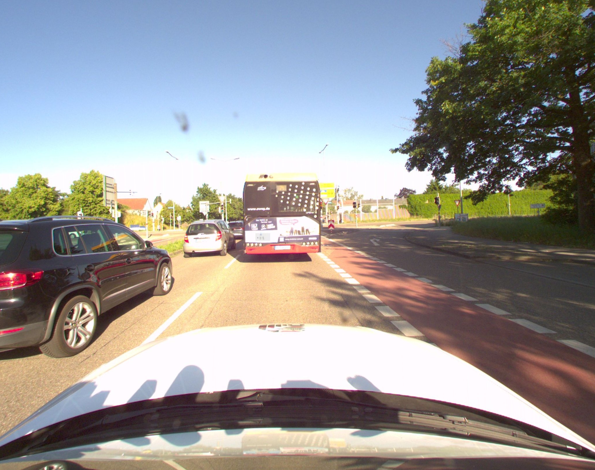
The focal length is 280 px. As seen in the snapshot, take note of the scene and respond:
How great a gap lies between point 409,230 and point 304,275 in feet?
70.8

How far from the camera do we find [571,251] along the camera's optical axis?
10.1 m

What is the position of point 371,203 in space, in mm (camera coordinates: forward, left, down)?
(65902, -16737, -7236)

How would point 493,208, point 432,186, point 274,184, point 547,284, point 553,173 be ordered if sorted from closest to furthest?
point 547,284
point 274,184
point 553,173
point 493,208
point 432,186

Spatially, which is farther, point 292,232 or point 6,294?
point 292,232

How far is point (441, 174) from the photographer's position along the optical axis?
17362mm

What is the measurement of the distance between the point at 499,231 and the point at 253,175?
12966 millimetres

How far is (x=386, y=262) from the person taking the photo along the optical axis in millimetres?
9735

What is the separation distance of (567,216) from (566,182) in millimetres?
1758

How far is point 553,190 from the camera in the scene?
17.4m

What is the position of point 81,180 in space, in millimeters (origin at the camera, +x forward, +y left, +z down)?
(52779, 43243, -10775)

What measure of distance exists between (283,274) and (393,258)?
15.5 ft

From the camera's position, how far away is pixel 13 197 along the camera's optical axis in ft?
164

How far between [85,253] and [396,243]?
48.7 feet

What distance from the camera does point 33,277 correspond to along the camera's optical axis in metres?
2.83

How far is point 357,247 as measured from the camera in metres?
14.5

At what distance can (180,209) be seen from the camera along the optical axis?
68.2 meters

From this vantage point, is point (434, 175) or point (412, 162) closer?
point (412, 162)

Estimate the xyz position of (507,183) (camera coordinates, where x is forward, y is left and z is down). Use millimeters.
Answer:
(16530, -11690, -2882)

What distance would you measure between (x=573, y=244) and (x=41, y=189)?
73.0 m

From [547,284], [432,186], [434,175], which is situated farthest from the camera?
[432,186]

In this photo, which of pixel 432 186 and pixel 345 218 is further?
pixel 432 186

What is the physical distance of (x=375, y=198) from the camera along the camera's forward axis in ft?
217
